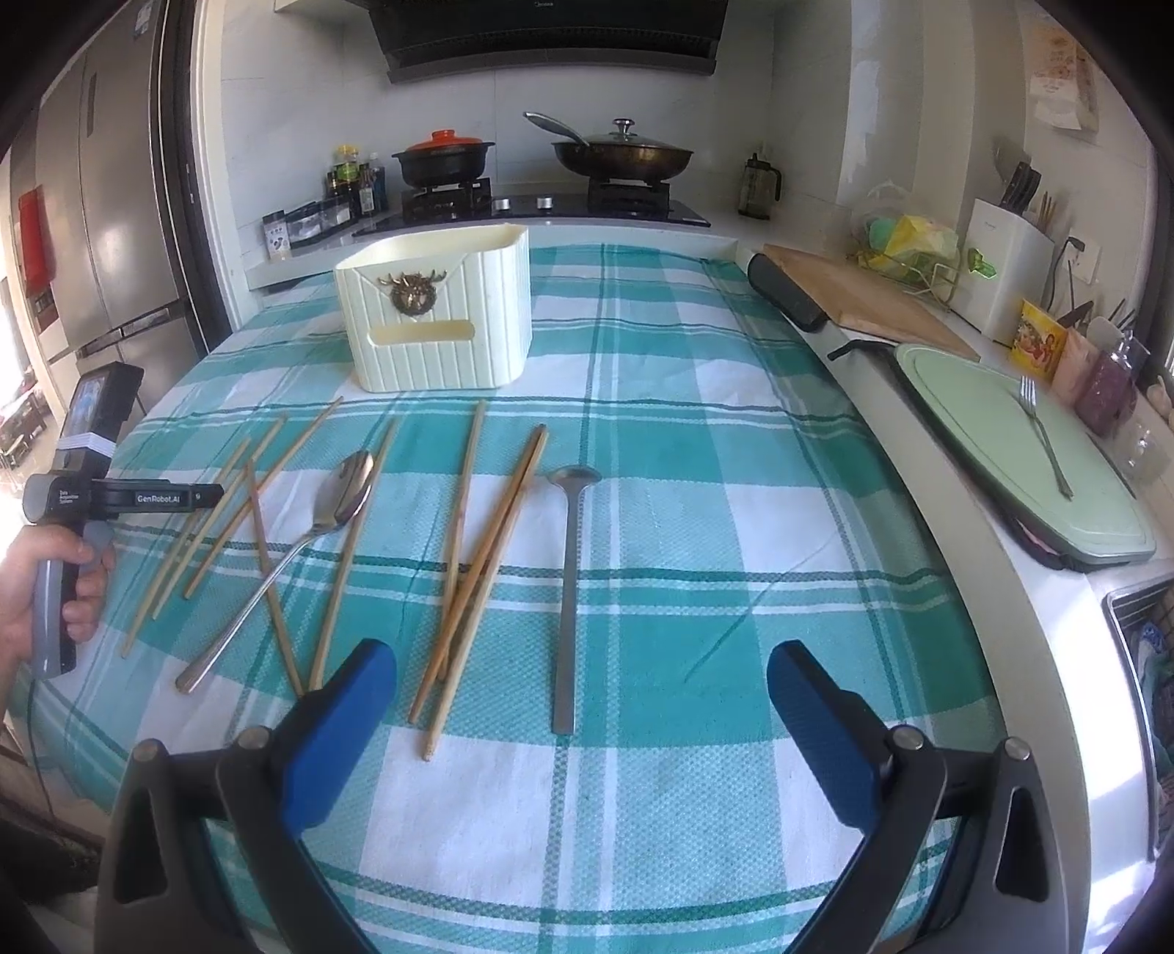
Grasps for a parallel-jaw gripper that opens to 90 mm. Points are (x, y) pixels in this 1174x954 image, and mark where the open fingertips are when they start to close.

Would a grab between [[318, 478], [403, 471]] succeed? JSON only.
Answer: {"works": true}

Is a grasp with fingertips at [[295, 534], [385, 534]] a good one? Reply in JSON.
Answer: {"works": false, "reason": "misses"}

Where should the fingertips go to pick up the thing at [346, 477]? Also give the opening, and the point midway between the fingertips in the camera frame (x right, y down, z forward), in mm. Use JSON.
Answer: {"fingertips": [[303, 492], [401, 486]], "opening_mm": 78, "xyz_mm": [-157, -12, 280]}

